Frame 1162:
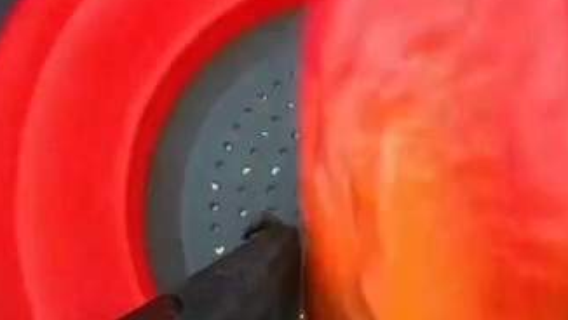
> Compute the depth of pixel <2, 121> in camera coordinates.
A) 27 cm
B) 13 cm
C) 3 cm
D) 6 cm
B)
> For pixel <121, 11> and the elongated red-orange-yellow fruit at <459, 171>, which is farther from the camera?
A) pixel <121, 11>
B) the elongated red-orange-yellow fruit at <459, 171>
A)
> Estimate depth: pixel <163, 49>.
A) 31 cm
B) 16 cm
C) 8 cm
B)
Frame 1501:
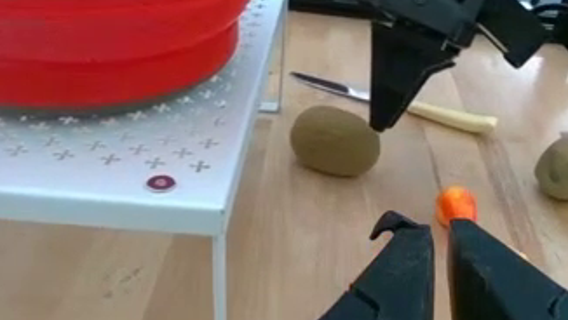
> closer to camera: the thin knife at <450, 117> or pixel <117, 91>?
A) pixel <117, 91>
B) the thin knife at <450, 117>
A)
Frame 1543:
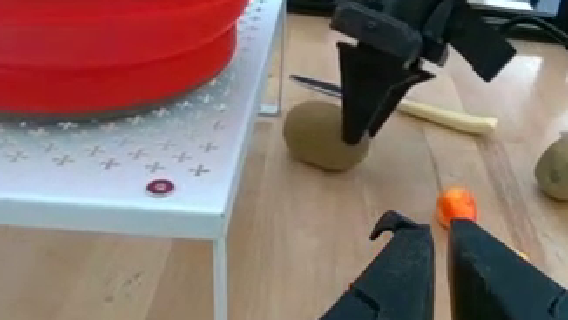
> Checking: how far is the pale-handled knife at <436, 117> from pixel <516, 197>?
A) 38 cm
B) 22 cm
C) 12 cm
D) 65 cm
C)
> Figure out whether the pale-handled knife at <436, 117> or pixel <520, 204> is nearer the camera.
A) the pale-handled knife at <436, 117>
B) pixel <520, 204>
B)
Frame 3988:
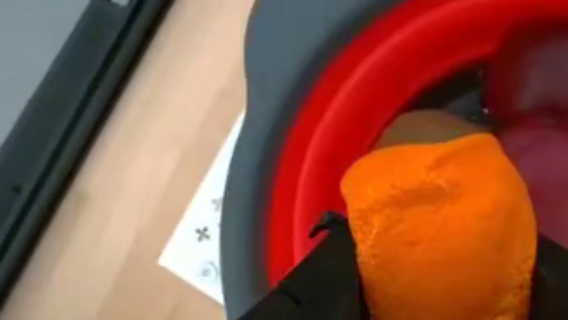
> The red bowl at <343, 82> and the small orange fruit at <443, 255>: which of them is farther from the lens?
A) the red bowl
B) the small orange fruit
A)
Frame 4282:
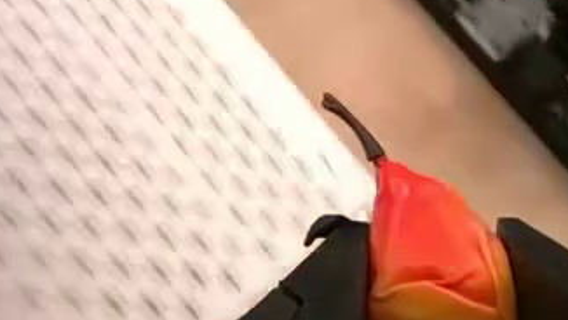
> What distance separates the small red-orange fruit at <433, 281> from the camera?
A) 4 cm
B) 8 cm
B)
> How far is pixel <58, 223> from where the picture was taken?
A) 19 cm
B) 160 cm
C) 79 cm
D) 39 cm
A)
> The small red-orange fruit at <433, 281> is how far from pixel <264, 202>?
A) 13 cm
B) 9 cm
A)
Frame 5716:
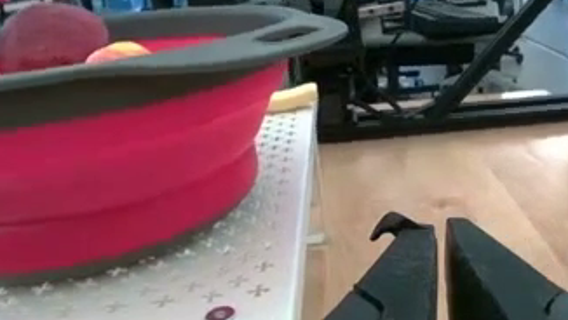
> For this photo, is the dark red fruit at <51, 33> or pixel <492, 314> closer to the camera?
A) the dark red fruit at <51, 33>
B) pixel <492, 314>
B)
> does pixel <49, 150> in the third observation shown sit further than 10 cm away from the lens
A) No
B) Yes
B)
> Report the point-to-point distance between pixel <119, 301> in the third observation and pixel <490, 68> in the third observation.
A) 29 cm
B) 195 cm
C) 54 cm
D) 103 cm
A)
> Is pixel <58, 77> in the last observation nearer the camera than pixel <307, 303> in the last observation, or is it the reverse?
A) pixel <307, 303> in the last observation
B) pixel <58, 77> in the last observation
B)
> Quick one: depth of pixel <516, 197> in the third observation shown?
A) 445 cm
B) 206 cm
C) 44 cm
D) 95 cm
C)
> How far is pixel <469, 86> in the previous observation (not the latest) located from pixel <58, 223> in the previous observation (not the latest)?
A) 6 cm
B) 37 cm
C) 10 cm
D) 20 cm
B)
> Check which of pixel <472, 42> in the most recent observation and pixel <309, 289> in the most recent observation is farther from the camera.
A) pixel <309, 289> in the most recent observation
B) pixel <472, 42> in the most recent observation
B)
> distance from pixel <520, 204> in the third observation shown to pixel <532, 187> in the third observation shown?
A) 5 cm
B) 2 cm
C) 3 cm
C)
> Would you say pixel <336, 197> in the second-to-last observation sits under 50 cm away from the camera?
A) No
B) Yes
B)
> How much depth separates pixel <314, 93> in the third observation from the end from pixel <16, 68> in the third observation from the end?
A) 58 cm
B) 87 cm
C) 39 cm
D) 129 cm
D)
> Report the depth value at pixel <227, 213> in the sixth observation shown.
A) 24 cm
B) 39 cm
A)
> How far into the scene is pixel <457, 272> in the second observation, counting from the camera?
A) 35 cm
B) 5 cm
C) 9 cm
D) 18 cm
C)
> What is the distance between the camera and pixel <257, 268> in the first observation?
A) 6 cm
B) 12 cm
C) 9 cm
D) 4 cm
C)
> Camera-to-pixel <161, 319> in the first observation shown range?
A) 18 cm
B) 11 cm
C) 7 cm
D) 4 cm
C)
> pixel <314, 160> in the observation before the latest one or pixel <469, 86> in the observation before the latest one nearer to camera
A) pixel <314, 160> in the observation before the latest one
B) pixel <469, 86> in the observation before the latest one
A)
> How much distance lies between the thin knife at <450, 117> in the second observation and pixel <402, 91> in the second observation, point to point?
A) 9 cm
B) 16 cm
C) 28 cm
B)
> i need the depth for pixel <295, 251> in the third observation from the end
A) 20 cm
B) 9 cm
A)
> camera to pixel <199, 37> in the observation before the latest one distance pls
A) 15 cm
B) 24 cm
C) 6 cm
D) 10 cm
B)
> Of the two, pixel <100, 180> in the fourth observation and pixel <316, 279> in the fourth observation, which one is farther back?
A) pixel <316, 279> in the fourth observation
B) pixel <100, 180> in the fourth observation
B)
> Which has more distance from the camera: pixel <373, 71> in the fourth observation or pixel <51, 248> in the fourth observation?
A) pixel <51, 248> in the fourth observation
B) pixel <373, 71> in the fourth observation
A)
